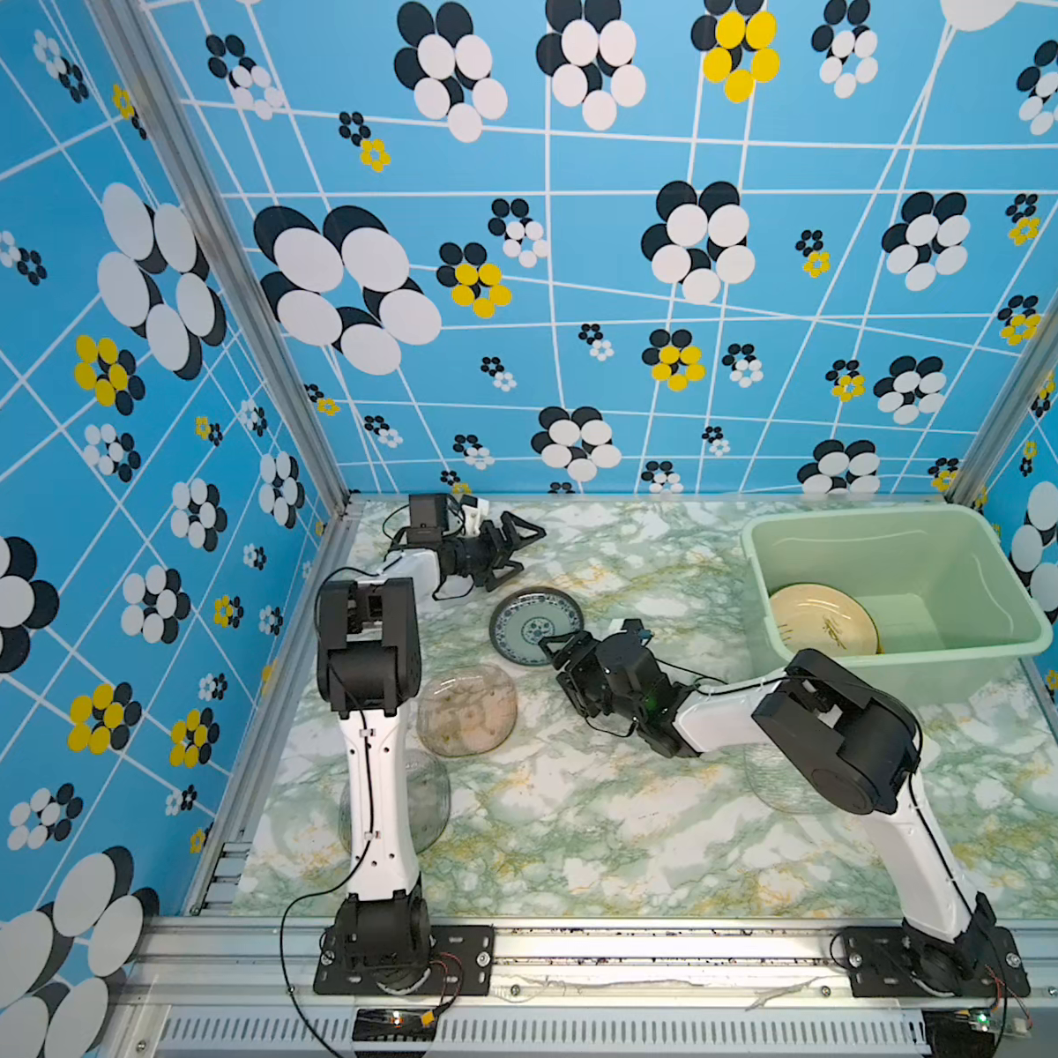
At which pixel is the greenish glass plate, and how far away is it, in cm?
(428, 794), 87.9 cm
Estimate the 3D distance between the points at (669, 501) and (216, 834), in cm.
89.2
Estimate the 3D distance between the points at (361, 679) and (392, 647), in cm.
4.3
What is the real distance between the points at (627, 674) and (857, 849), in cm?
38.2
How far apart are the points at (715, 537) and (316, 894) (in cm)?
80.2
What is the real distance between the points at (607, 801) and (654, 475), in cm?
61.2
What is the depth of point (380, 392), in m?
1.09
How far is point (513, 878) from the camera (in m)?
0.81
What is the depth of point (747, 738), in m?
0.66
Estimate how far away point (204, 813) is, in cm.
88.1
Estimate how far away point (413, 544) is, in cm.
93.6
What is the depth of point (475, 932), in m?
0.77
